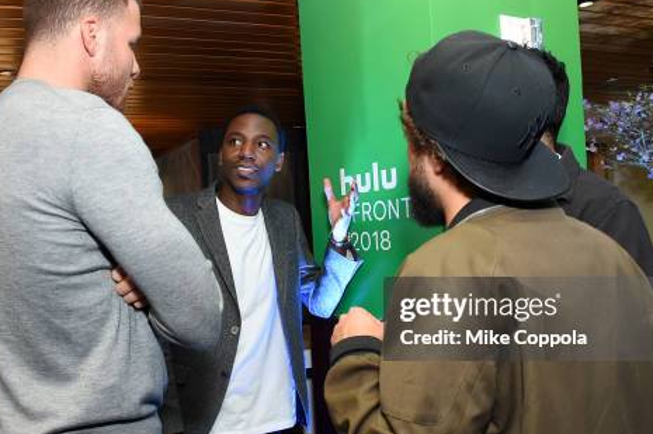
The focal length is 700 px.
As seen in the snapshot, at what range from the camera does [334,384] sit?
1.15 m

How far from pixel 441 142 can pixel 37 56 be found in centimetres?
78

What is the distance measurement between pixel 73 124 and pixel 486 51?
0.70m

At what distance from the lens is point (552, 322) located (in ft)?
3.45

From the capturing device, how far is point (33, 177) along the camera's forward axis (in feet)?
3.83

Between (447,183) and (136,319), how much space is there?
2.02 feet

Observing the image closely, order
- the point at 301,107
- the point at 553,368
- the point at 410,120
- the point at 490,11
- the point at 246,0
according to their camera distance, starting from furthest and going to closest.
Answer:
the point at 301,107 > the point at 246,0 > the point at 490,11 > the point at 410,120 > the point at 553,368

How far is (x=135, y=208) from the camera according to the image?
3.86 feet

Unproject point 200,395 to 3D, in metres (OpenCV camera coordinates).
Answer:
(-0.39, 0.56, 2.17)

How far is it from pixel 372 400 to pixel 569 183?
488mm

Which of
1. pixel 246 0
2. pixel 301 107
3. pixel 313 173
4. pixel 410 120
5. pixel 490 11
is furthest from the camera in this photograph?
pixel 301 107

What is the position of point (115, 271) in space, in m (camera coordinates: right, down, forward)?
(-0.38, 0.10, 1.26)

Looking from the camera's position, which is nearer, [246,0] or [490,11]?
[490,11]

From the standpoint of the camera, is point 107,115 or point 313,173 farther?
point 313,173

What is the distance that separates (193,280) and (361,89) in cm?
118

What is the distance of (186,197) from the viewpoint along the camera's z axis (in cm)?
241

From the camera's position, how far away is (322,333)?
262 cm

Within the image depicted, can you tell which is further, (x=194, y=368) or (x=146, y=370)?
(x=194, y=368)

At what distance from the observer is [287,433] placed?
10.3ft

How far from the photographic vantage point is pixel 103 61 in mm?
1361

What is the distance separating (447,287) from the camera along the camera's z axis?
1019mm

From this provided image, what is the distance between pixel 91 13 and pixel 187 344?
2.17 feet

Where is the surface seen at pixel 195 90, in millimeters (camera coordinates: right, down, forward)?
(-1171, -1132, 6254)
